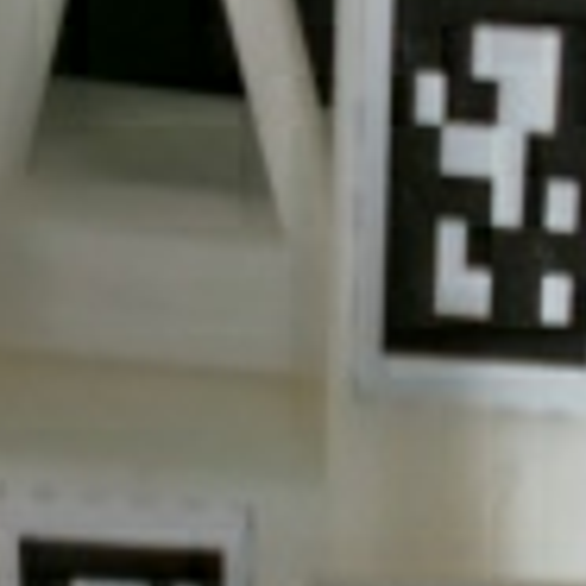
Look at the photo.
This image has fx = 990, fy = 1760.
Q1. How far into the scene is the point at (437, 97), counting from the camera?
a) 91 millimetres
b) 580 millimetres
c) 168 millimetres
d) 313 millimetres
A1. a)

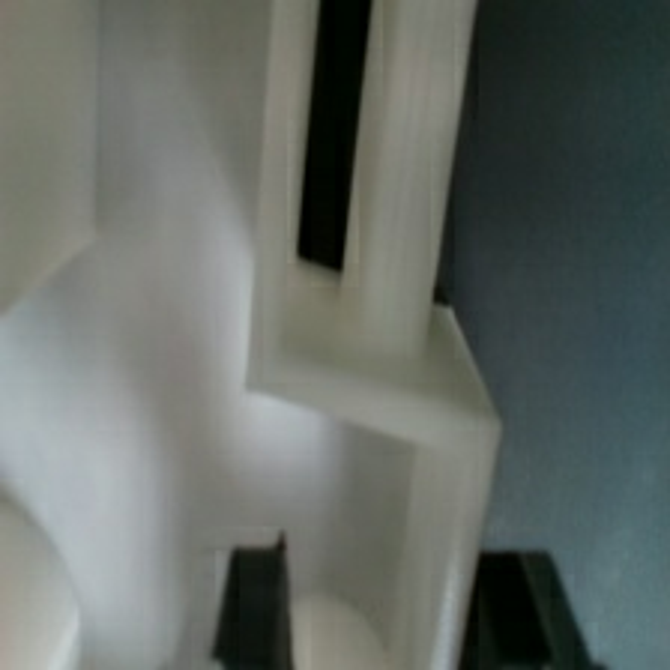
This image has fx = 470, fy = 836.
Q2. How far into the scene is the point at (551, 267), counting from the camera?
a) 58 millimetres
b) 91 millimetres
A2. b)

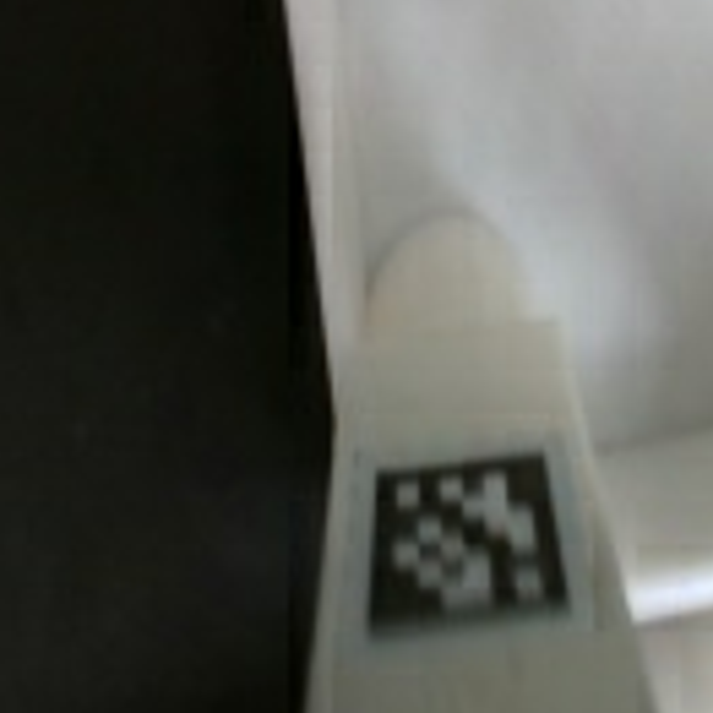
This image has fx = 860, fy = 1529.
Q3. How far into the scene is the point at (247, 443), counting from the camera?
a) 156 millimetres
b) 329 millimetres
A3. a)

